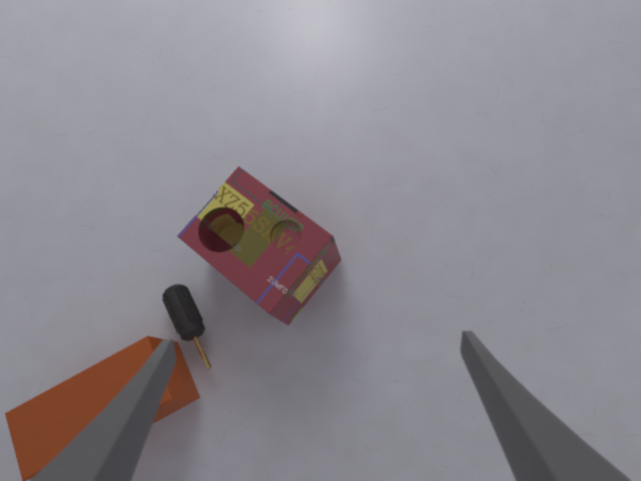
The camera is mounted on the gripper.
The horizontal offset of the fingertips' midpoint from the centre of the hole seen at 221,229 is 147 millimetres.
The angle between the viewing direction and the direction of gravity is 18 deg.
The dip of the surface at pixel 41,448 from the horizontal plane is 0 deg.
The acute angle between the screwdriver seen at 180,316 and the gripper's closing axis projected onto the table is 62 deg.
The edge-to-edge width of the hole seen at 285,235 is 25 millimetres.
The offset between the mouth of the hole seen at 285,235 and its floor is 4 millimetres.
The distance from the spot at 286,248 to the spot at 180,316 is 121 millimetres.
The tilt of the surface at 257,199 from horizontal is 0 deg.
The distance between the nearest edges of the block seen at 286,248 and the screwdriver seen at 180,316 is 31 millimetres.
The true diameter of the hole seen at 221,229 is 38 millimetres.
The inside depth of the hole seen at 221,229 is 41 millimetres.
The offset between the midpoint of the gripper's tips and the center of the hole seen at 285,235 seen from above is 110 millimetres.
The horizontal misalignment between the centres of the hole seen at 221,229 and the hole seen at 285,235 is 53 millimetres.
